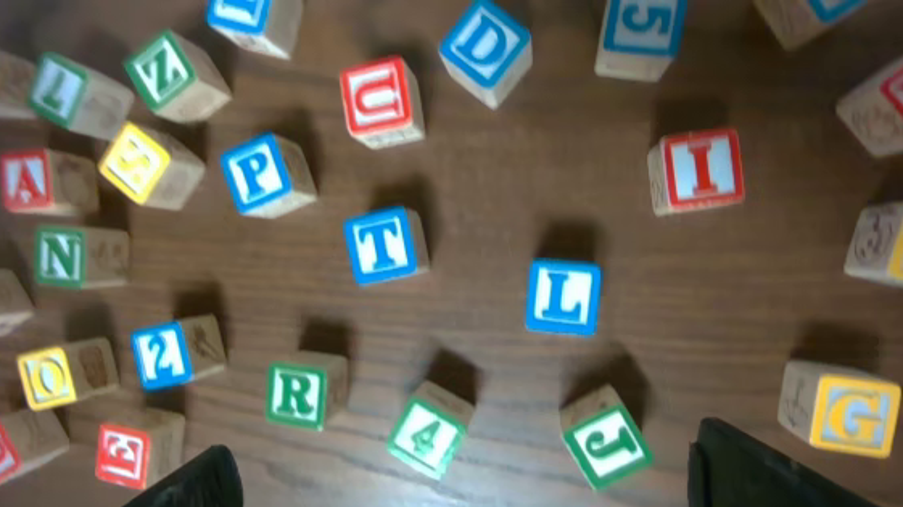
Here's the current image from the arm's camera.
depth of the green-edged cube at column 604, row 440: 227 mm.
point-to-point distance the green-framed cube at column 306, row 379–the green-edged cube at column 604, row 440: 139 mm.
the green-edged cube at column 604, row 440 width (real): 30 mm.
